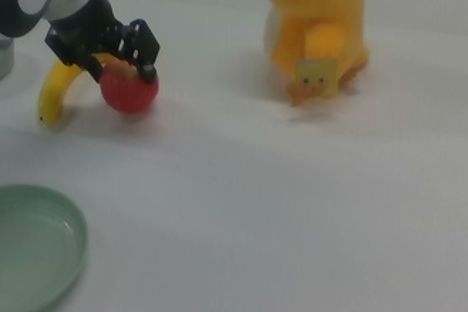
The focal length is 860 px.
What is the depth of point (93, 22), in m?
1.022
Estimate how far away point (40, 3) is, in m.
0.898
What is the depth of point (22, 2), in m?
0.876
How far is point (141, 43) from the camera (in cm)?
104.3
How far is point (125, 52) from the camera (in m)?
1.074
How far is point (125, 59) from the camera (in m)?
1.074
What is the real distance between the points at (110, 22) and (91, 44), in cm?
5.3
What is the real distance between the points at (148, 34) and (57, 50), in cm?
13.0
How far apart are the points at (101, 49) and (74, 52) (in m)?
0.081
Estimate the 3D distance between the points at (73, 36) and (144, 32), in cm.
8.8
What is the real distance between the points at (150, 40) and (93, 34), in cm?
7.6
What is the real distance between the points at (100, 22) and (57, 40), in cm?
10.0
